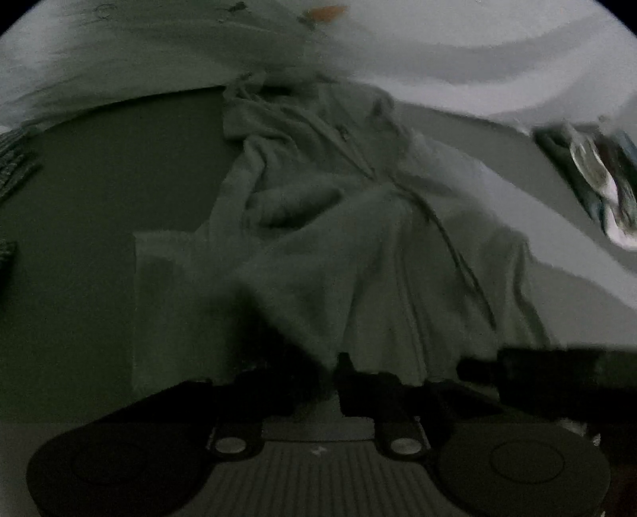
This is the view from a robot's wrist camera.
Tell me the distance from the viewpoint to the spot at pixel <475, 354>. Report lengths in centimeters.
19.2 cm
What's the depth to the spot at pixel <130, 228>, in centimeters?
23.1 cm
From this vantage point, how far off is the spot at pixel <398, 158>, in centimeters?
31.2 cm
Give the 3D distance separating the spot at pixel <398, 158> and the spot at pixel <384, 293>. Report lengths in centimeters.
19.8 cm
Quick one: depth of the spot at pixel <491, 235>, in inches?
9.7 in
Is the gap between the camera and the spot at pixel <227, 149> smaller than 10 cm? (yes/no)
no
